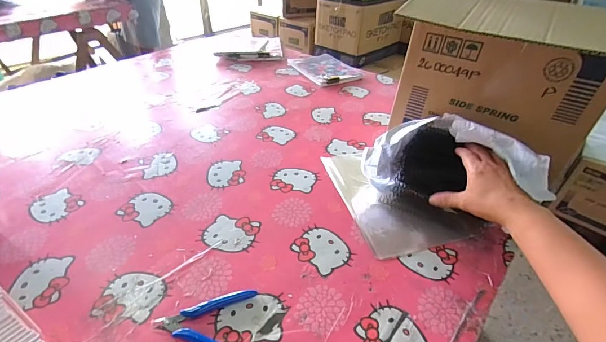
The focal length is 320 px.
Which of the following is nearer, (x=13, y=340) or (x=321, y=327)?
(x=13, y=340)

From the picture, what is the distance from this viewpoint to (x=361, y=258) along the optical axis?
0.47 m

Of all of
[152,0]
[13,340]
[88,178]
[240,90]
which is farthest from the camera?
[152,0]

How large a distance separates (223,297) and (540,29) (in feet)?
1.58

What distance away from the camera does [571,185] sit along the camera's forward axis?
1479 millimetres

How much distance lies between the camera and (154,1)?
208.5 cm

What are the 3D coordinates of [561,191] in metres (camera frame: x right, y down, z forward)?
(1.167, 0.094, 1.516)

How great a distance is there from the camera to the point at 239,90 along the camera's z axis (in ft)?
3.01

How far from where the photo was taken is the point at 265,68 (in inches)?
41.82

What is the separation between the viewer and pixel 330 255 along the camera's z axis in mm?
472

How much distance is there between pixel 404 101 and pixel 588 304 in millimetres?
397

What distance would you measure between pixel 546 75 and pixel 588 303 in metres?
0.32

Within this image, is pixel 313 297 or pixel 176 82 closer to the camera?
pixel 313 297

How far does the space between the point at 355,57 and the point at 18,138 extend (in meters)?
1.64

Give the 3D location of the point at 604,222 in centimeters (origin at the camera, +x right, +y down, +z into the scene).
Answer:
(129.2, 22.2, 144.1)

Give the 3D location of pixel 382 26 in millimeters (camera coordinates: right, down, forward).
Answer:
(442, -806, 1881)

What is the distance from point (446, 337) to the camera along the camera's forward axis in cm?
38.5

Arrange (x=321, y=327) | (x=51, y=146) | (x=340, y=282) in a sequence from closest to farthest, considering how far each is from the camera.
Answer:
(x=321, y=327)
(x=340, y=282)
(x=51, y=146)

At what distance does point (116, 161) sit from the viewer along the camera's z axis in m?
0.63

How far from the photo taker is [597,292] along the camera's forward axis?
28.9 cm

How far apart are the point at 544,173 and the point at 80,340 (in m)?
0.61

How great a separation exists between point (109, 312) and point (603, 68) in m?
0.70

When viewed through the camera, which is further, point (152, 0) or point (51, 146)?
point (152, 0)
